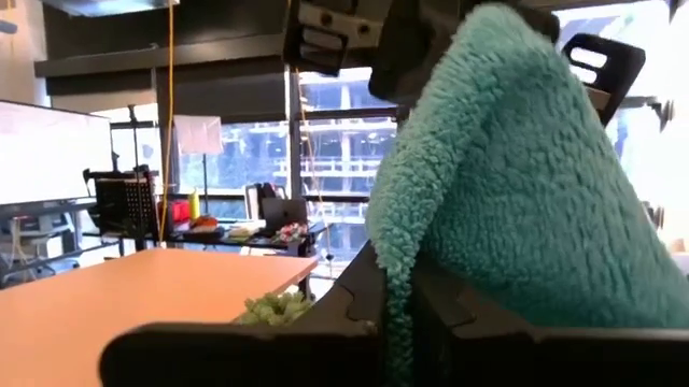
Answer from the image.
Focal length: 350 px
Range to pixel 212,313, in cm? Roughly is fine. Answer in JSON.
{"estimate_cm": 83}

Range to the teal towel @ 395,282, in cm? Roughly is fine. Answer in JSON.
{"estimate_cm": 9}

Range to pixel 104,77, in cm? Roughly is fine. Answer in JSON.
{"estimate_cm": 396}

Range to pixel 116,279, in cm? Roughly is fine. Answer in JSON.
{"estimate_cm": 107}

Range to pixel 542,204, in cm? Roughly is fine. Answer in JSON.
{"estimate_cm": 10}

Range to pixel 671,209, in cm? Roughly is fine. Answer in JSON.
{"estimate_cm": 274}

